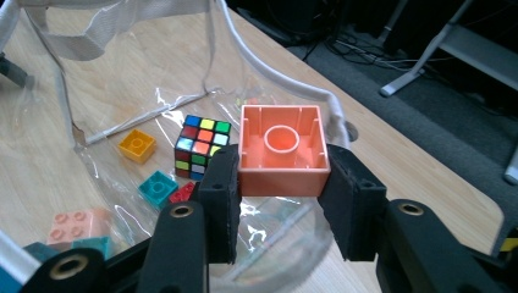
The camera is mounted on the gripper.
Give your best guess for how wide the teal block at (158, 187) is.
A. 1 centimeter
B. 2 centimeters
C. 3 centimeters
C
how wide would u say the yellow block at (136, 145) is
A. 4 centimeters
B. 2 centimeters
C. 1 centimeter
A
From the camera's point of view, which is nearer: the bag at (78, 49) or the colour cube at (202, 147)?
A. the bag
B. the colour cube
A
